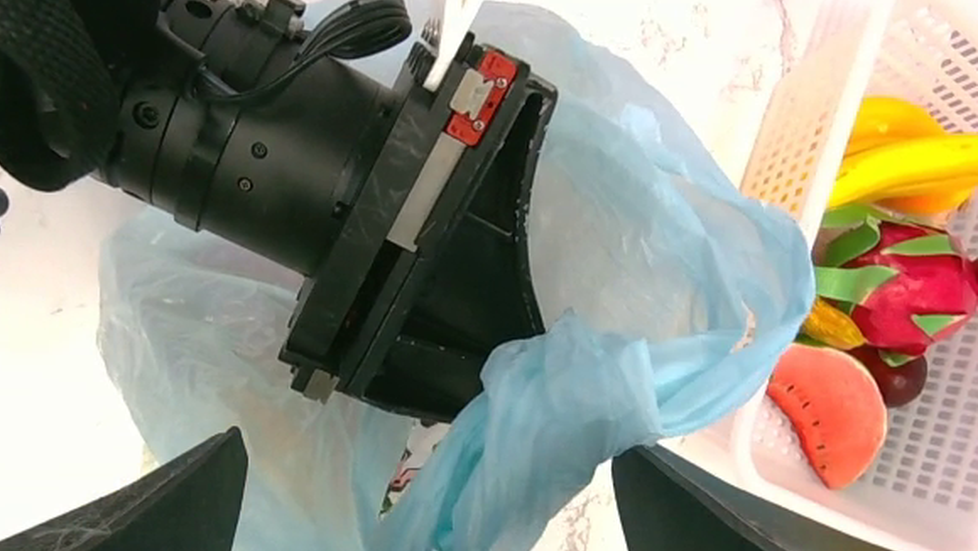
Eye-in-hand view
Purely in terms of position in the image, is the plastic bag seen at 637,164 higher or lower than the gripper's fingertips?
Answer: Higher.
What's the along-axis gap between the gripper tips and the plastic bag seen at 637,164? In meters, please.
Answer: 0.080 meters.
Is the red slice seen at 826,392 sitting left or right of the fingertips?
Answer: Right.
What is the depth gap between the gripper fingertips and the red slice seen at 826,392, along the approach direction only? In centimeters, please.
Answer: 21.1 centimeters.
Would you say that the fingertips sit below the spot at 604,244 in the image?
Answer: Yes.
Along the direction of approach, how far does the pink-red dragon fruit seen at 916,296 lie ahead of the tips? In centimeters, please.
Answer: 22.7 centimeters.
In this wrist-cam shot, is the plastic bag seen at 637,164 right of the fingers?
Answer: Yes.
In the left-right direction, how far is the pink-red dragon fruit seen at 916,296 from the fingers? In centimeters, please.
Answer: 32.2 centimeters right.
